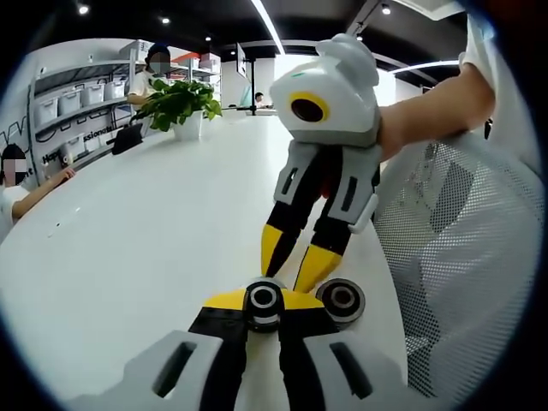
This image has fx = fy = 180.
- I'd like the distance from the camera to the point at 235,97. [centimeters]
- 467.1 centimeters.
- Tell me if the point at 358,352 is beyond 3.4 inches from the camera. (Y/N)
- N.
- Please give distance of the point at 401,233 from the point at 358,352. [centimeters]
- 21.9 centimeters.
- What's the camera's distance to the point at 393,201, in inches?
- 9.5 inches.
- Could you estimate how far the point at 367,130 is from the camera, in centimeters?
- 10.2 centimeters.
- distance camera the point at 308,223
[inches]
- 9.1 inches.
